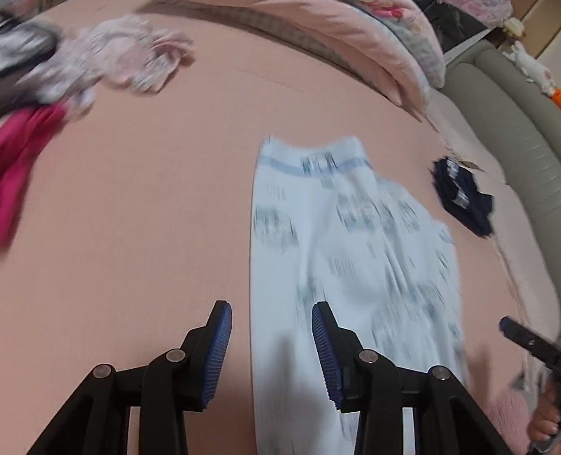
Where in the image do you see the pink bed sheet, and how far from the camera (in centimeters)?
[130, 207], 15.9 centimeters

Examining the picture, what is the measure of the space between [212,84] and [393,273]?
0.302m

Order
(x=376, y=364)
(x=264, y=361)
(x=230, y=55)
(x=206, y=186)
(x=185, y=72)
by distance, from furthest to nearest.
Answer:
(x=230, y=55), (x=185, y=72), (x=206, y=186), (x=264, y=361), (x=376, y=364)

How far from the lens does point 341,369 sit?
69mm

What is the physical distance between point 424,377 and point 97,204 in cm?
21.0

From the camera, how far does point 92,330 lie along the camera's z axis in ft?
0.361

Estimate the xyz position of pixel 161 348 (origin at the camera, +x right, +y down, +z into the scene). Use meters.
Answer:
(-0.069, 0.070, 0.124)

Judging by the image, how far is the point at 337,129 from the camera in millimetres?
339

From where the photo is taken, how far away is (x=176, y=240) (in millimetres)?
163

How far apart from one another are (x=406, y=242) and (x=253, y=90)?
0.268m

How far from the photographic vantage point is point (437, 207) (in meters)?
0.370

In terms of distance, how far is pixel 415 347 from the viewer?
0.622ft

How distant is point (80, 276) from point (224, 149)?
16.4cm

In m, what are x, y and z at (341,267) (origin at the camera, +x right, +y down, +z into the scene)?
(0.048, 0.031, 0.196)

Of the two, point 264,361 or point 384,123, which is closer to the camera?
point 264,361

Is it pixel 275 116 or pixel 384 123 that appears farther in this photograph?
pixel 384 123

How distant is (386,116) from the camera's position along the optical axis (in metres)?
0.482

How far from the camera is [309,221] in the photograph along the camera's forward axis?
21.0 cm
